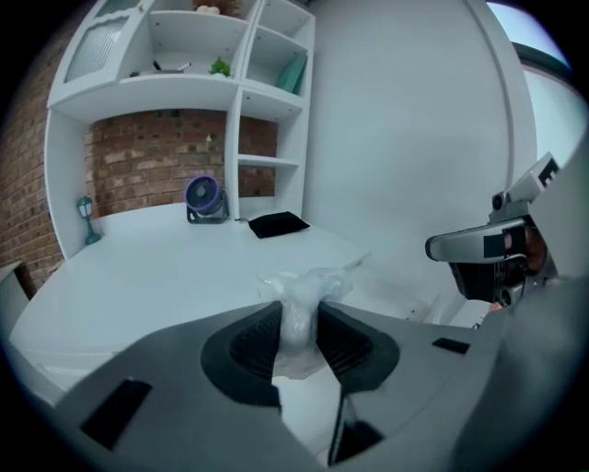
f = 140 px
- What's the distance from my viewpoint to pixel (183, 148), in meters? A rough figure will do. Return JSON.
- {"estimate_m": 0.48}
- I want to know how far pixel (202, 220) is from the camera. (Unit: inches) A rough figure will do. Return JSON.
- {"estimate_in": 20}
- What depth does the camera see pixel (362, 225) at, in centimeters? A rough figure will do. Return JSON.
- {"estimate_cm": 60}
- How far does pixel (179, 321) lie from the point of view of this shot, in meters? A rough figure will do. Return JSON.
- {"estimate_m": 0.15}
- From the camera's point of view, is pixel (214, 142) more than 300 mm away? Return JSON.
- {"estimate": true}
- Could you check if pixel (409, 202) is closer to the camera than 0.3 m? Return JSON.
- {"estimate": false}
